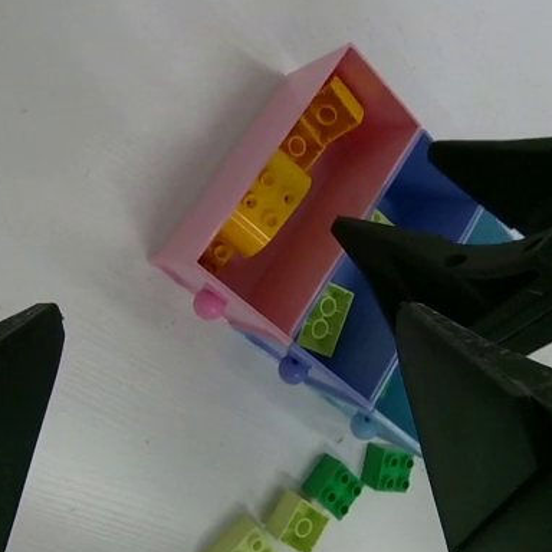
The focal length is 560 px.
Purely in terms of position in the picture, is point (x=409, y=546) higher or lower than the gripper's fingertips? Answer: Point (x=409, y=546) is lower in the picture.
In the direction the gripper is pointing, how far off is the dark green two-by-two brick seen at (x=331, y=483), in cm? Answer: 4.2cm forward.
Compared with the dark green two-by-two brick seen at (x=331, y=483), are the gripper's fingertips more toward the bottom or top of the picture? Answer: The gripper's fingertips are closer to the top edge than the dark green two-by-two brick seen at (x=331, y=483).
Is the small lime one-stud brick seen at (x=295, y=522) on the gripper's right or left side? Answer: Easy: right.
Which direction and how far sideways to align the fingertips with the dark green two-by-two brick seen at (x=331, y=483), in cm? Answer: Maybe 6.6cm right.
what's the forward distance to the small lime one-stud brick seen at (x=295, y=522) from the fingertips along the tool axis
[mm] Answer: 17mm or so.
